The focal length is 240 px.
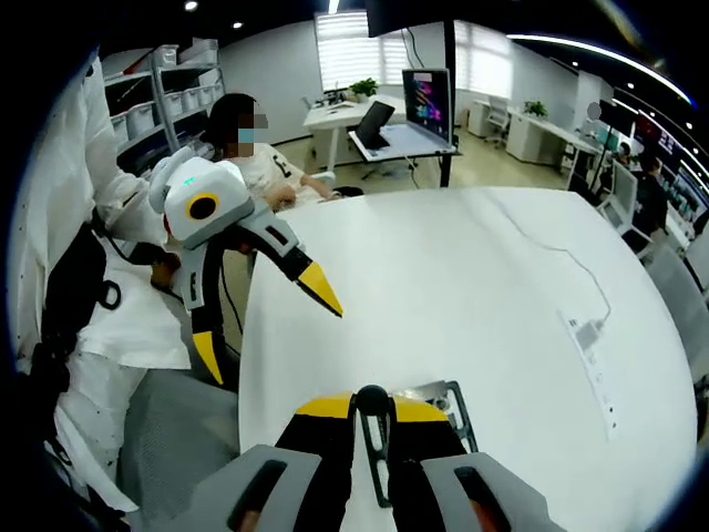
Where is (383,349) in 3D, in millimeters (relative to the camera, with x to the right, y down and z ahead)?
(28, 99, 334)

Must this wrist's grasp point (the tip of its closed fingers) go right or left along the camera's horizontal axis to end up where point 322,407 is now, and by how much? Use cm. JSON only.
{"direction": "left", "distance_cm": 2.1}

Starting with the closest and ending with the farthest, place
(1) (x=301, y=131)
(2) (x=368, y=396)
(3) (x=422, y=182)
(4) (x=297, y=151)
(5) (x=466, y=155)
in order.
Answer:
(2) (x=368, y=396) < (3) (x=422, y=182) < (5) (x=466, y=155) < (4) (x=297, y=151) < (1) (x=301, y=131)

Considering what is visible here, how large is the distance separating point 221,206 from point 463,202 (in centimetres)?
58.1

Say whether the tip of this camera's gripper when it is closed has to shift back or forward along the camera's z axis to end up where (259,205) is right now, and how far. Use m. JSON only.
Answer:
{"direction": "forward", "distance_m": 0.072}

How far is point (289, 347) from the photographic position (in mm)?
345

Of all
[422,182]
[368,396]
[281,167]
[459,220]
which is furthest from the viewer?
[422,182]

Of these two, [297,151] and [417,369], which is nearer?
[417,369]

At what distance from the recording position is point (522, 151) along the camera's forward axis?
8.241ft

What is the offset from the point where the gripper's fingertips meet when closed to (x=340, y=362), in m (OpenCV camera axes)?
(-0.039, 0.055, 0.200)

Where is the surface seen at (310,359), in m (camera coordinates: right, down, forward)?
(-0.081, 0.115, 0.331)

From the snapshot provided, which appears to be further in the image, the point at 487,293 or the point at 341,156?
the point at 341,156

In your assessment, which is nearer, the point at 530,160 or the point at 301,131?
the point at 530,160

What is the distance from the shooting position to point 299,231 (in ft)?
1.748

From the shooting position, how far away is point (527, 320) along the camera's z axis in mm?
336

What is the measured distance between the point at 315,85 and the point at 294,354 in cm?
432.7

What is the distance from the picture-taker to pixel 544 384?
262 millimetres

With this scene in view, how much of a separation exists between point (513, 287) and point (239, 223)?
44.5 centimetres

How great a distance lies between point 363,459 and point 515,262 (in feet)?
1.493

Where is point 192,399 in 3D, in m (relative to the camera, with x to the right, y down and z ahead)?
(-0.241, 0.164, 0.232)

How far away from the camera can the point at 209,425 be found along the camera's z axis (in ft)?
0.788

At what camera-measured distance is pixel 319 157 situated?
2.415m

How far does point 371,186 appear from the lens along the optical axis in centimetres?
212.2

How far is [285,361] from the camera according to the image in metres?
0.330

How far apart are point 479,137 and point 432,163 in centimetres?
214.2

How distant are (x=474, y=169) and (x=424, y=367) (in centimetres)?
285.4

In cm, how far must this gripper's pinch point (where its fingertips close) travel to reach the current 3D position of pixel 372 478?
20.0
